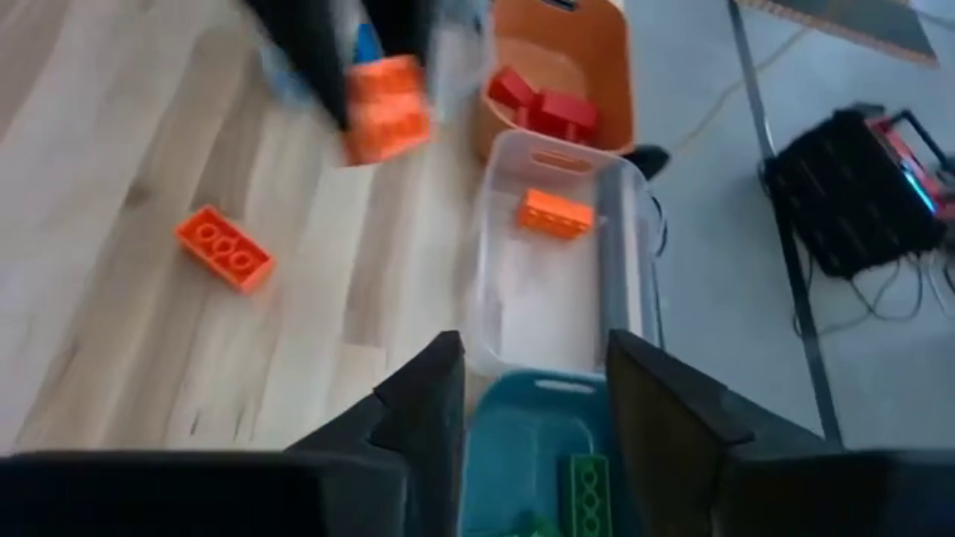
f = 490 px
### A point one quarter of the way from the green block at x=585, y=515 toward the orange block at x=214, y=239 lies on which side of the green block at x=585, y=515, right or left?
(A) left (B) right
A

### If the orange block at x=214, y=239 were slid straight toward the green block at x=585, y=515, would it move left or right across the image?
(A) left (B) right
B

